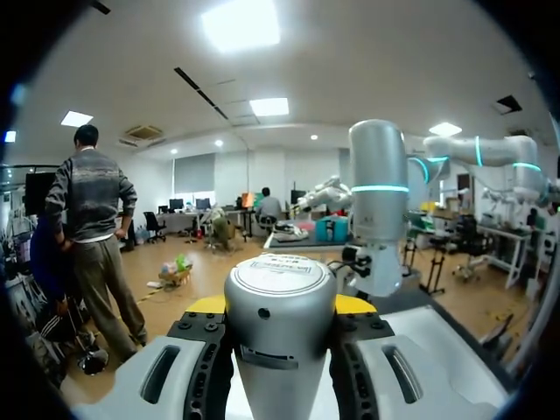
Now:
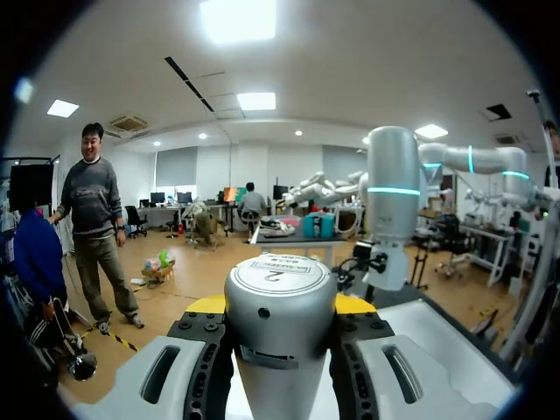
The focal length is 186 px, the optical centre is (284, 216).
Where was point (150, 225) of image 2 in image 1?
[169, 230]
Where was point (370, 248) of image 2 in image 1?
[356, 251]
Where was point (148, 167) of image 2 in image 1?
[166, 174]
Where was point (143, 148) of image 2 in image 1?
[161, 156]
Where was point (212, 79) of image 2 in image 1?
[223, 87]
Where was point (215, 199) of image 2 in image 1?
[234, 204]
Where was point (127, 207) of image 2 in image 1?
[145, 213]
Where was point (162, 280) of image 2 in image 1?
[178, 283]
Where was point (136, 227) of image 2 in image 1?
[155, 233]
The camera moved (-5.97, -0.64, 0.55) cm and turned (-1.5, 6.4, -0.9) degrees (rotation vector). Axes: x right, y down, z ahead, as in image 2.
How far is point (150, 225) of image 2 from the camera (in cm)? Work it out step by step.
Match in image 1: (169, 230)
Lens distortion: too large to triangulate
Estimated depth: about 428.6 cm
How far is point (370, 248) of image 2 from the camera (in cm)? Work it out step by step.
Match in image 1: (356, 251)
Lens distortion: too large to triangulate
Estimated depth: about 30.3 cm
